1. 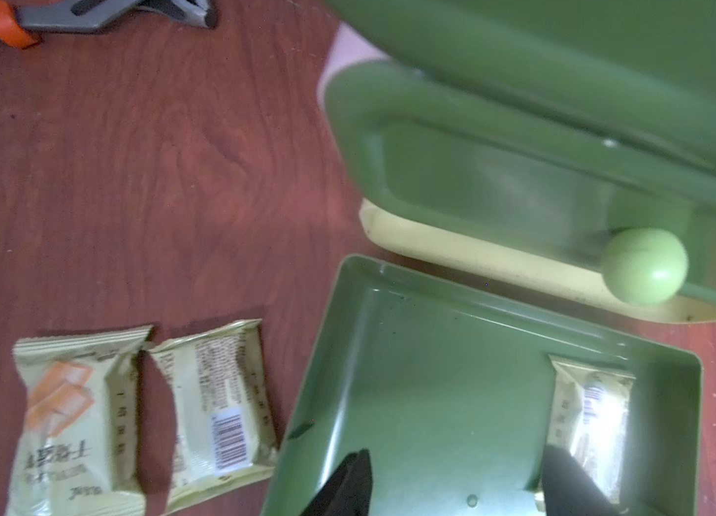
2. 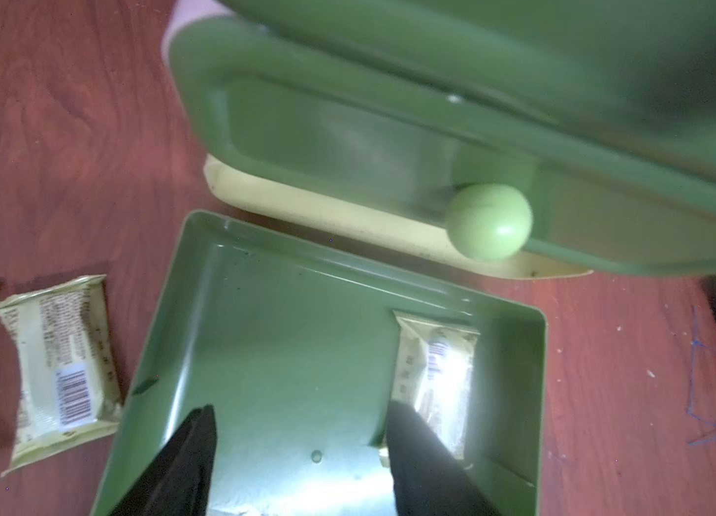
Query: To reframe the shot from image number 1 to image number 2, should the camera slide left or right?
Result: right
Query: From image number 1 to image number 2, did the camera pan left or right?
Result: right
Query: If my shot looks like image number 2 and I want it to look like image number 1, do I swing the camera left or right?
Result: left
